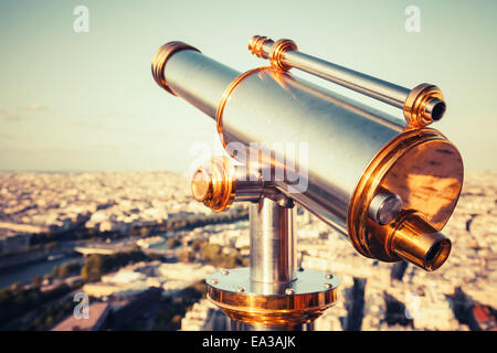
please estimate depth for the telescope base
(in mm) Digits only.
=> 946
How long would a straight line from the metal support pole at (272,247) to the telescope barrel at (325,154) be (mm)? Digits only.
=> 185
What's the depth to the telescope barrel at (325,154) (mm)? Digits only.
=> 895
distance camera the metal support pole
(in mm) Digits only.
=> 999
Need the farther of pixel (245,118) and pixel (418,241) from the camera.
=> pixel (245,118)
depth of pixel (387,199)
(in mm) Digits only.
=> 805
Camera-to-pixel (402,152) range (mm)? Digits only.
=> 812
